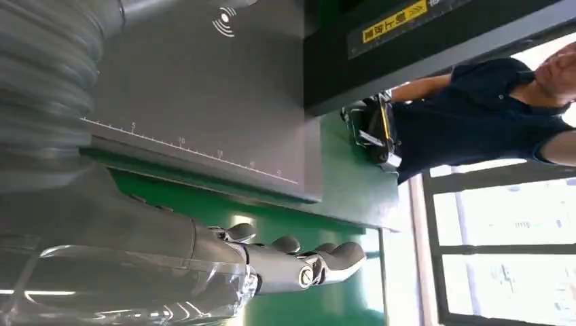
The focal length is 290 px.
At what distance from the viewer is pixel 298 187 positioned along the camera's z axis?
0.45 metres

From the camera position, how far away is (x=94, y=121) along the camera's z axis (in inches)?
9.68

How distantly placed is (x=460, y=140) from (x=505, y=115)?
0.463 feet

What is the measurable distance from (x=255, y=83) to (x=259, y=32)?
9.4 centimetres

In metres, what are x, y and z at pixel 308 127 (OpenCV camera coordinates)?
(0.034, -0.065, 0.506)

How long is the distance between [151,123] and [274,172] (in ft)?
0.59

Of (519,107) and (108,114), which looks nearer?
(108,114)

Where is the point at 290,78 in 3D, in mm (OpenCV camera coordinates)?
(3, -147, 498)

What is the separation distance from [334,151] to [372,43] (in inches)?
8.49

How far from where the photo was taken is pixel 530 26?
313 mm

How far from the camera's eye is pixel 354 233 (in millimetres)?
635

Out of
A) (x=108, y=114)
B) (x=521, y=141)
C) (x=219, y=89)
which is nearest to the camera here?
(x=108, y=114)

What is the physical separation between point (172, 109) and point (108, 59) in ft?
0.23

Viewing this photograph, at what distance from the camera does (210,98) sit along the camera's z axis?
353mm

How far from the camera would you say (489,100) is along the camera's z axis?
937mm

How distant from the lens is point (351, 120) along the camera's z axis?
2.076ft

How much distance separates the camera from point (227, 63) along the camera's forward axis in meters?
0.39

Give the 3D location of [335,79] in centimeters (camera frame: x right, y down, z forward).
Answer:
(7.6, -13.7, 47.2)

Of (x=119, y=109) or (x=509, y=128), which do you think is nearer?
(x=119, y=109)

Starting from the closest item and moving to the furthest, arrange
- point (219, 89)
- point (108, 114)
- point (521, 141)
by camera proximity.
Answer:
point (108, 114), point (219, 89), point (521, 141)

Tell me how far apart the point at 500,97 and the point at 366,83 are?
760mm

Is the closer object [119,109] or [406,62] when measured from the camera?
[119,109]

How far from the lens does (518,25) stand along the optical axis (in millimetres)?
313
